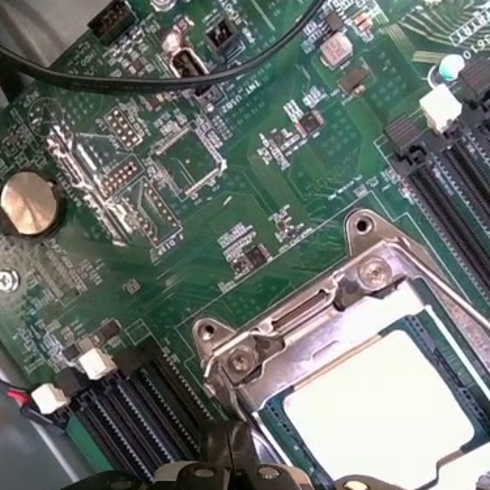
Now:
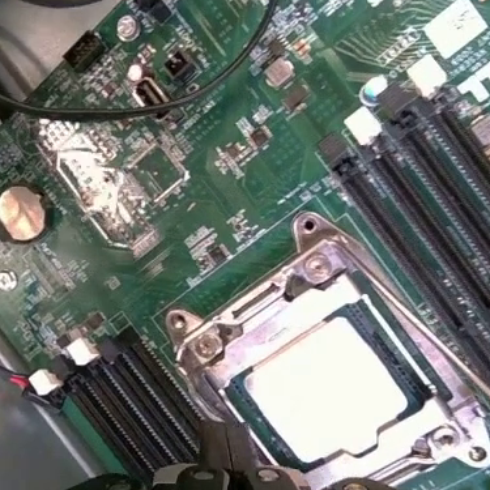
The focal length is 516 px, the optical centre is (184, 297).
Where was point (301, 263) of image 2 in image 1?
[354, 267]
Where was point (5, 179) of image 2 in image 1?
[12, 165]
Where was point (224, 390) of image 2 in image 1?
[258, 412]
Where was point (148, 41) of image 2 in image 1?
[185, 11]
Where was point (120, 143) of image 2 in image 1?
[148, 126]
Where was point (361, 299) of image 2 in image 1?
[423, 311]
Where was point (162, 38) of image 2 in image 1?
[202, 9]
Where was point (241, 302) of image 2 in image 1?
[282, 311]
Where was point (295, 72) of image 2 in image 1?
[354, 50]
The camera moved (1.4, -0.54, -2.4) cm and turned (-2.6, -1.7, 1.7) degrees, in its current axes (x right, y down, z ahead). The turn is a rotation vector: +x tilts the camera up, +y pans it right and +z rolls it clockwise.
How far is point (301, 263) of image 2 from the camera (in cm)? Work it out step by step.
Same point in image 1: (354, 267)
Lens distortion: small
Corrected for the turn = (354, 267) rotated by (2.6, 1.7, -1.7) degrees = (371, 238)
Parallax in x = 371 - 301 = 70 px
Pixels from centre = 371 - 184 = 187 px
Depth = (focal length * move right - pixels from centre * move ahead) / parallax = (516 * 1.4 - 187 * (-2.4)) / 70 = (722.4 - (-448.8)) / 70 = 1171.2 / 70 = 16.7 cm
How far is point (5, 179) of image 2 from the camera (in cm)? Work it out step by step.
Same point in image 1: (12, 165)
Lens distortion: small
Corrected for the turn = (12, 165) rotated by (2.6, 1.7, -1.7) degrees = (23, 146)
Parallax in y = 146 - 179 = -33 px
Pixels from centre = 146 - 297 = -151 px
Depth = (focal length * move down - pixels from centre * move ahead) / parallax = (516 * (-0.54) - (-151) * (-2.4)) / (-33) = (-278.64 - 362.4) / (-33) = -641.04 / (-33) = 19.4 cm
